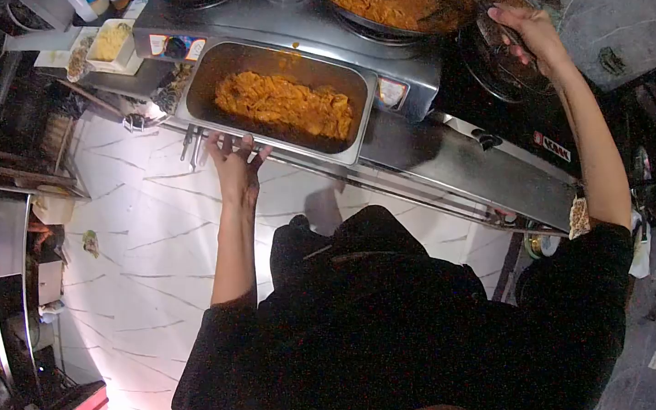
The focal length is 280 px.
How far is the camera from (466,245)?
155.8 cm

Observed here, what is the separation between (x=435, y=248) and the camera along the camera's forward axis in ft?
5.619

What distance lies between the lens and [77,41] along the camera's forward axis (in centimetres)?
54.2

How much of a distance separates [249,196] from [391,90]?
334mm

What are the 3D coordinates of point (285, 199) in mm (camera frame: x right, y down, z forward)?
(-220, -30, 1464)

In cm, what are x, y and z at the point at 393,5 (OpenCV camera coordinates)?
(14.1, -40.4, 45.8)

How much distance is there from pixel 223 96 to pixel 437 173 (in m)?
0.494

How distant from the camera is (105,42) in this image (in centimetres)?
50.3

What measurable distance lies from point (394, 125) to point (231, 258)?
41.4 cm

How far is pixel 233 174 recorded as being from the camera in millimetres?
373

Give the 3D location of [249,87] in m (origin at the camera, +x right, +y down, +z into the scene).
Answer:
(-0.156, -0.234, 0.512)

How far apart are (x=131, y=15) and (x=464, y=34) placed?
93.7 cm

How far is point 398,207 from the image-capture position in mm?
1402

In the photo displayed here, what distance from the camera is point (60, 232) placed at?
4.560ft

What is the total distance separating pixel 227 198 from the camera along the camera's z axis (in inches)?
14.59

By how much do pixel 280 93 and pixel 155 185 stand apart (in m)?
1.255

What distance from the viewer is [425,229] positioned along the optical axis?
1.714 metres
